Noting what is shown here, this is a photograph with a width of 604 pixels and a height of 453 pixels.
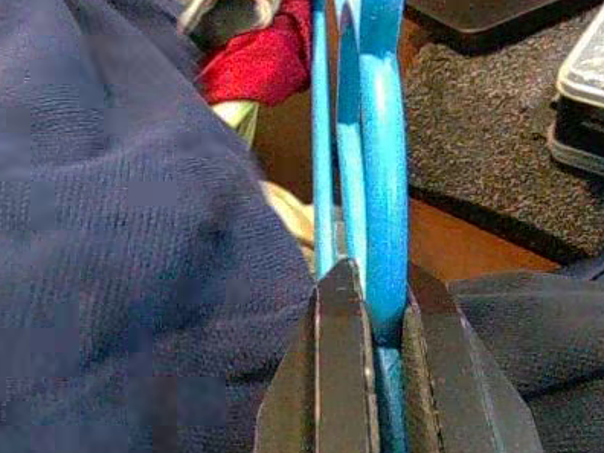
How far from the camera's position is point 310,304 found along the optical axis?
8.9cm

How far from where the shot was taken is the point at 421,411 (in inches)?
2.86

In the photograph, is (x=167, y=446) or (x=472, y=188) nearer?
(x=167, y=446)

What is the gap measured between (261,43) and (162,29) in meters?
0.035

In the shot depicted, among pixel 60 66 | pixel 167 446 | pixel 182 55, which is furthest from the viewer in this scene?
pixel 182 55

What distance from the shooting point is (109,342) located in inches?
4.12

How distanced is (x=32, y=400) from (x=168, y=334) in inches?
0.94

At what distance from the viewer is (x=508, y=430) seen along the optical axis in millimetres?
71

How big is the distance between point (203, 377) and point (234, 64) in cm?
12.4

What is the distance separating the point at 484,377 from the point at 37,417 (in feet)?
0.218

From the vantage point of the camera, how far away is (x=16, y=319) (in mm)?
100

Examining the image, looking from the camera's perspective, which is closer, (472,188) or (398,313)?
(398,313)

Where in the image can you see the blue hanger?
(383, 130)

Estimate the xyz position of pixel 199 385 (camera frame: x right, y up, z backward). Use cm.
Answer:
(-1.8, -2.7, -10.8)

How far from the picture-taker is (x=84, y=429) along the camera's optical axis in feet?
0.320

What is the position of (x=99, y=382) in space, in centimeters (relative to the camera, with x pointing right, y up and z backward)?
(-3.3, -2.5, -10.3)

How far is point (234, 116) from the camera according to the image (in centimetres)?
19.7

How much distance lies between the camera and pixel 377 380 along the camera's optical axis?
8.5 centimetres
